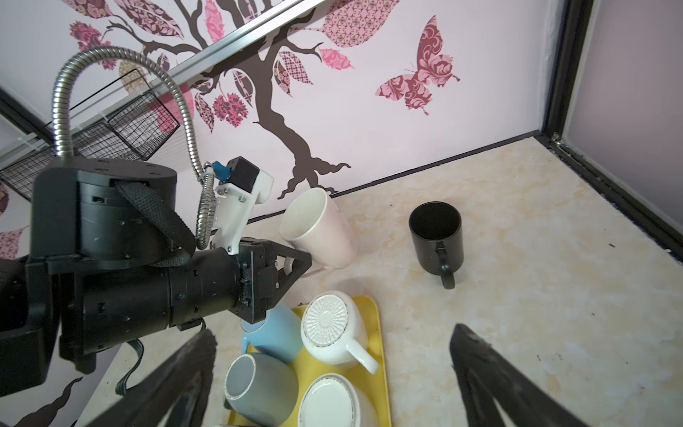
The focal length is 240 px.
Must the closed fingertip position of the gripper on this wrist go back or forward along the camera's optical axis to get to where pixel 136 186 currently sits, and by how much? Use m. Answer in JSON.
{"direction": "forward", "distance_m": 0.054}

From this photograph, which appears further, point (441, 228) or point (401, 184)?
point (401, 184)

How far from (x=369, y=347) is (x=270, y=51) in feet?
1.924

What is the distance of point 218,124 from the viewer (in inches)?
25.10

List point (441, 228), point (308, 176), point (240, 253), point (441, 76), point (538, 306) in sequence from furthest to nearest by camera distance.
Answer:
point (308, 176)
point (441, 76)
point (441, 228)
point (538, 306)
point (240, 253)

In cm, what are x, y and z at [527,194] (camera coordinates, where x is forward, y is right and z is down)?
(46.5, 38.2, -1.5)

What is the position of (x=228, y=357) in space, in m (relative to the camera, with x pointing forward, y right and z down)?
(0.485, -0.209, 0.295)

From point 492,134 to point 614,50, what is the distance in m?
0.227

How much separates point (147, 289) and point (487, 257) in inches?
18.62

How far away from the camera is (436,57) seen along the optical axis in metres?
0.526

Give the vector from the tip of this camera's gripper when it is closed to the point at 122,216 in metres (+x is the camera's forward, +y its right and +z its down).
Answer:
(0.053, -0.127, -0.043)

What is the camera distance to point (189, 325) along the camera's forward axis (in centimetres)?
20.0

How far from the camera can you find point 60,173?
0.135 meters

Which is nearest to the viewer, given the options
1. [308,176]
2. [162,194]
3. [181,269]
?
[162,194]

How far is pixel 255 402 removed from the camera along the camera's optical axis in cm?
32.8

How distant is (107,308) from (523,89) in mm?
767

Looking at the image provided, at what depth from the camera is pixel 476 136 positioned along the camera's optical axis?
0.611 meters

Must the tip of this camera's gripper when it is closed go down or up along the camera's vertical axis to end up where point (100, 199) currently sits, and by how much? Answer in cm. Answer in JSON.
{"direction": "up", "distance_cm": 5.2}

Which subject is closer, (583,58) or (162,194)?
(162,194)

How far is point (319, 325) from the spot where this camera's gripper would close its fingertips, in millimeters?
290

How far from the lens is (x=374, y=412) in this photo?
32.1 centimetres

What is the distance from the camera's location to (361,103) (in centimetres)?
59.3

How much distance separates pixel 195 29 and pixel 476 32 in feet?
1.924

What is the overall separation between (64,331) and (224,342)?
431 millimetres

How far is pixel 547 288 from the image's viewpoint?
35.3 centimetres

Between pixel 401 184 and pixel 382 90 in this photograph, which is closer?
pixel 382 90

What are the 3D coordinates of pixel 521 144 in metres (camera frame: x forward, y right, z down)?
(0.554, 0.442, -0.127)
